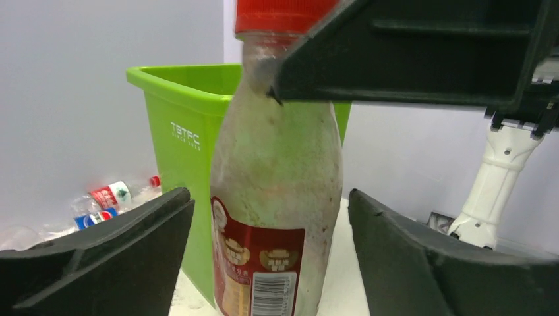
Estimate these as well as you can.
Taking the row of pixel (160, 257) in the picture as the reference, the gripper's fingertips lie above it.
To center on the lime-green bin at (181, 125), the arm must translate left.
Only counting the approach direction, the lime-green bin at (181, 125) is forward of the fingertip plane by 19cm.
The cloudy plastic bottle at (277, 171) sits 5cm from the gripper's fingertips.
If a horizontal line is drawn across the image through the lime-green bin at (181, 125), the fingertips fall below it.
